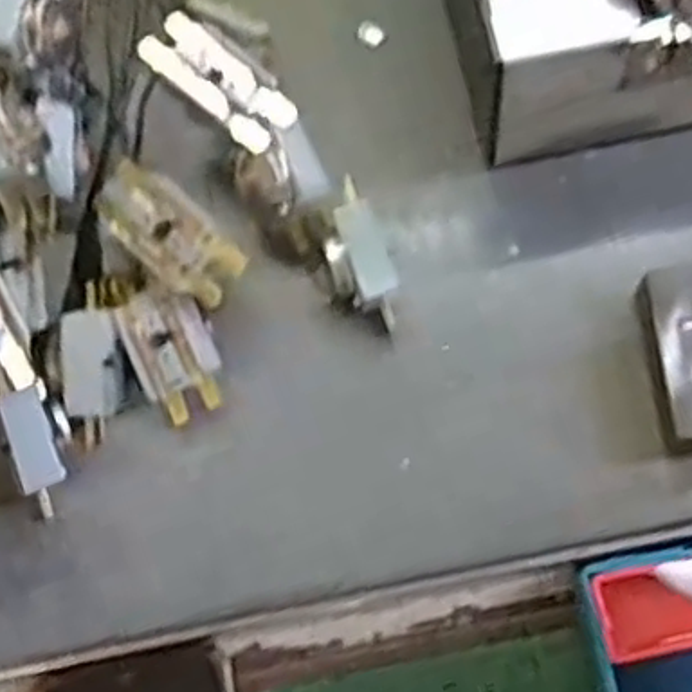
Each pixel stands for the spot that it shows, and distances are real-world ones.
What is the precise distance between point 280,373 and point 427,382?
5.9cm

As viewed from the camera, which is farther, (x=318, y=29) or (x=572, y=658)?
(x=318, y=29)

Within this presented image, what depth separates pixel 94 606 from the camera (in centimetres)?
40.1

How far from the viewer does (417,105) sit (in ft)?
1.539

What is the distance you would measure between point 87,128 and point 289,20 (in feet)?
0.431

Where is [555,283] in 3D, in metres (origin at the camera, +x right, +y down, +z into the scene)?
(0.083, -0.025, 0.416)

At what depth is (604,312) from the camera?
0.408 meters

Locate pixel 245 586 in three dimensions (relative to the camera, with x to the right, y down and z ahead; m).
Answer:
(-0.039, 0.094, 0.412)

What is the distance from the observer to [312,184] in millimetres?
404

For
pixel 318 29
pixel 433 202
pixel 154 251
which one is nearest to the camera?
pixel 154 251

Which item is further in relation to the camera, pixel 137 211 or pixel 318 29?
pixel 318 29

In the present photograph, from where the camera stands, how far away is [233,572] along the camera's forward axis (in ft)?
1.355

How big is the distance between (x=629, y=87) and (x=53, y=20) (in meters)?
0.209

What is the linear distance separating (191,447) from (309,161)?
12.0cm

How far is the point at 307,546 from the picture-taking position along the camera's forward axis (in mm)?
417

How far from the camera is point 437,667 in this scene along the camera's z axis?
410 mm

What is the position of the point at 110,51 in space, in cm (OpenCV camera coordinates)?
(-9.0, -11.4, 41.2)

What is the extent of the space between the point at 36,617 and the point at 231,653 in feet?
0.241

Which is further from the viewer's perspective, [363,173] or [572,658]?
[363,173]

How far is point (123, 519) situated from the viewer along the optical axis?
40.8cm

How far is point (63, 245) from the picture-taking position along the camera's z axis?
1.345ft

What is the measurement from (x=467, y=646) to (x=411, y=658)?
0.022 m

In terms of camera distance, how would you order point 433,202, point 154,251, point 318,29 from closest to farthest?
point 154,251
point 433,202
point 318,29
